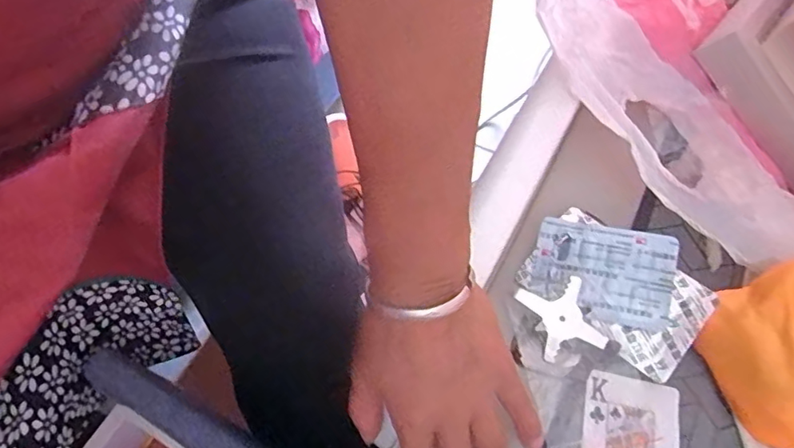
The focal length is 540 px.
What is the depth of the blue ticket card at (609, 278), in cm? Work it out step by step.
Edges: (524, 263), (673, 288)
Physical span: about 9.7 cm
Apparent span = sqrt((673 - 524)^2 + (288 - 263)^2) = 151 px
Distance = focal length * physical span / apparent span = 540 * 9.7 / 151 = 34.7 cm
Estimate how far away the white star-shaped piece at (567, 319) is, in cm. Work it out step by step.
Edges: (519, 287), (554, 363)
Physical span: about 5.3 cm
Apparent span = sqrt((554 - 519)^2 + (363 - 287)^2) = 84 px
Distance = focal length * physical span / apparent span = 540 * 5.3 / 84 = 34.1 cm
